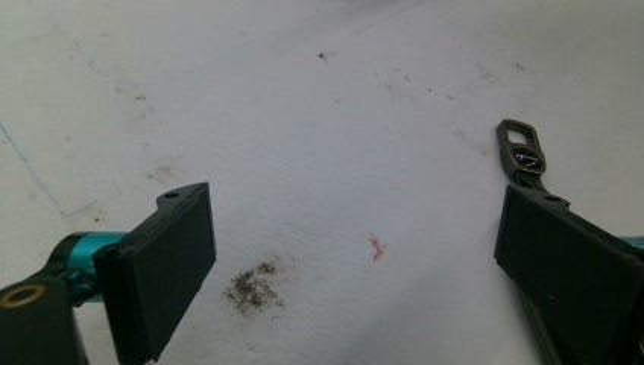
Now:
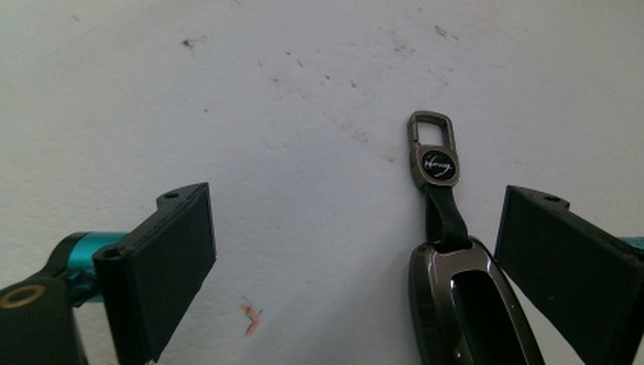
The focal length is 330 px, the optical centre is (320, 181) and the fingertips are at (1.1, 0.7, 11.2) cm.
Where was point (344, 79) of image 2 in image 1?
[442, 93]
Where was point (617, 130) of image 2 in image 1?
out of view
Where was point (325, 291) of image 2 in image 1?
[436, 239]
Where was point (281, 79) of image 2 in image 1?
[394, 87]
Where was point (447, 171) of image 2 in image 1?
[535, 162]
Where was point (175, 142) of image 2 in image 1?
[315, 120]
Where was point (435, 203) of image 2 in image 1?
[527, 184]
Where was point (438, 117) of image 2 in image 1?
[522, 126]
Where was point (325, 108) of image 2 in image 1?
[429, 111]
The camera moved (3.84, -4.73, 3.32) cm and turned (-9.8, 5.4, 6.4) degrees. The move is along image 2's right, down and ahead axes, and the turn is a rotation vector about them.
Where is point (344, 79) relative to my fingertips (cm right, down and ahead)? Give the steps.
Same point in image 1: (442, 93)
Lens distortion: small
With the camera's turn undone = (442, 93) rotated by (9.8, -5.4, -6.4) degrees = (400, 21)
Parallax in y = 21 - 79 = -58 px
Pixels from centre = 21 - 181 = -160 px
Depth = (focal length * move down - pixels from centre * move ahead) / parallax = (330 * (-4.73) - (-160) * 3.32) / (-58) = (-1560.9 - (-531.2)) / (-58) = -1029.7 / (-58) = 17.8 cm
Right of the camera = (x - centre x) * depth / focal length = (344 - 320) * 17.8 / 330 = 1.3 cm
Down from the camera = (y - centre y) * depth / focal length = (79 - 181) * 17.8 / 330 = -5.5 cm
Offset = (right, down, depth) - fingertips = (1.3, -5.5, 17.8) - (1.1, 0.7, 11.2) = (0.2, -6.2, 6.6) cm
Between the fingers? no
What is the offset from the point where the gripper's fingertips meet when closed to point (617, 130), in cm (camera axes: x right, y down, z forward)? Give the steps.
Same point in image 1: out of view, so can't triangulate
Depth by eye ≈ 18.4 cm
Right of the camera ≈ 16.7 cm
Down from the camera ≈ -2.9 cm
Offset = (right, down, depth) - fingertips = (16.7, -2.9, 18.4) - (1.1, 0.7, 11.2) = (15.6, -3.6, 7.2) cm
Between the fingers? no
